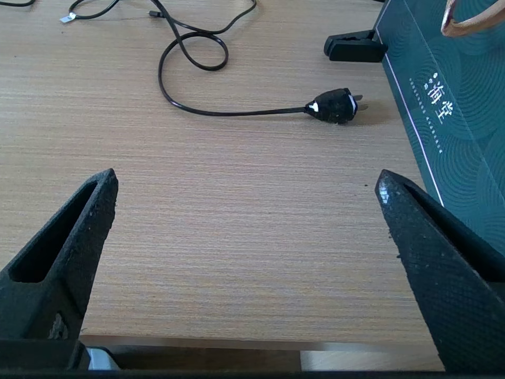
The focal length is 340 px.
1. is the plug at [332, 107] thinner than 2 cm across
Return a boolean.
false
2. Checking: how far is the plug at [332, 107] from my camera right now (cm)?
About 34.5 cm from the camera.
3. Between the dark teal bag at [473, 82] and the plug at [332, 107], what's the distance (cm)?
Just about 11.7 cm.
